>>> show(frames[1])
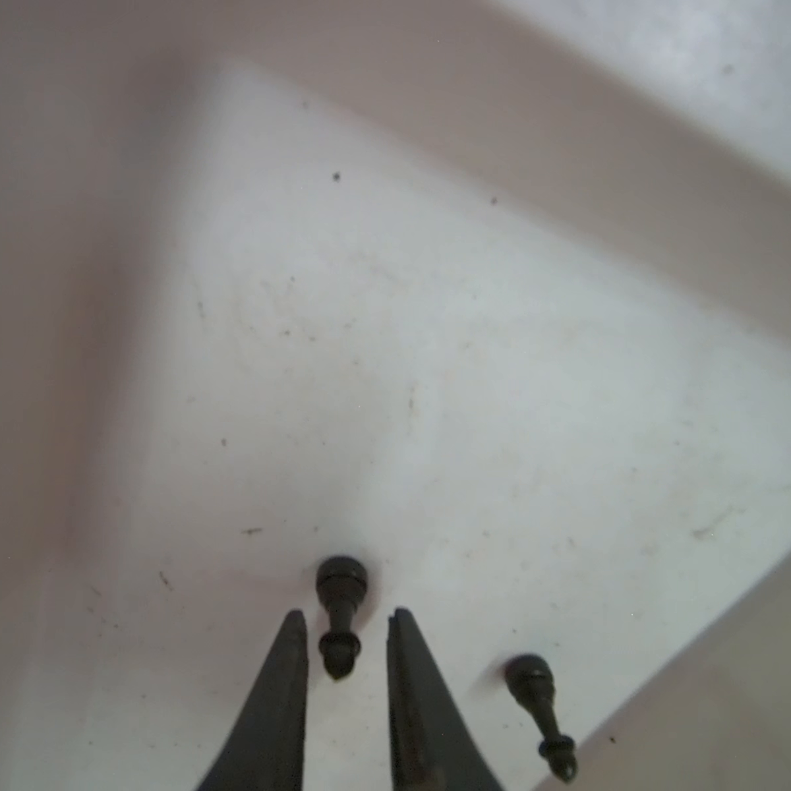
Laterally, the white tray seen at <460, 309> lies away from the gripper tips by 2 centimeters to the right.
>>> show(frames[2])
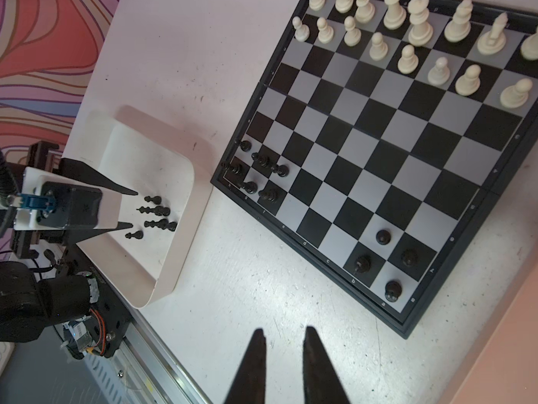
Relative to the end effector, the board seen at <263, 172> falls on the left.
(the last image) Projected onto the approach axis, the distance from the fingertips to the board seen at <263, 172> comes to 20 centimeters.
